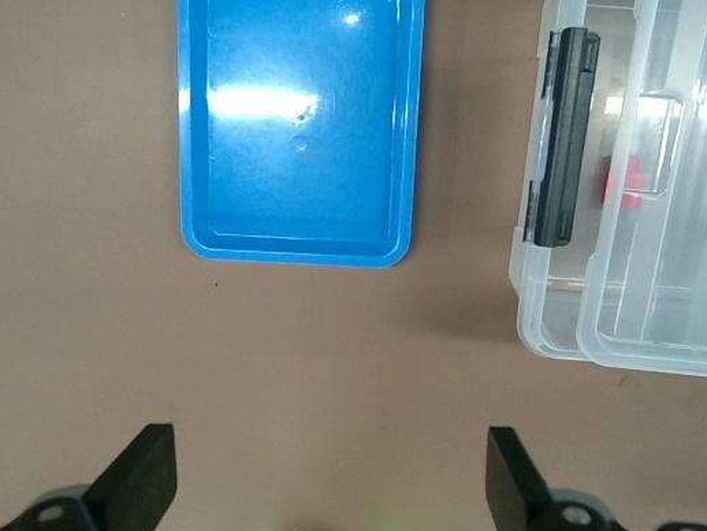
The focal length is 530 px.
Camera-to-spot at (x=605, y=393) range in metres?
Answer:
0.662m
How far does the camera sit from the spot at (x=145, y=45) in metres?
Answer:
0.600m
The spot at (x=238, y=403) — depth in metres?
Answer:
0.693m
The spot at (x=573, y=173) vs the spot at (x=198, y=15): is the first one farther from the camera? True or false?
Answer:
false
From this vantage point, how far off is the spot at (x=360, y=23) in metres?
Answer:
0.581m
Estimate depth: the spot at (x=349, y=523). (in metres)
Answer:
0.724m
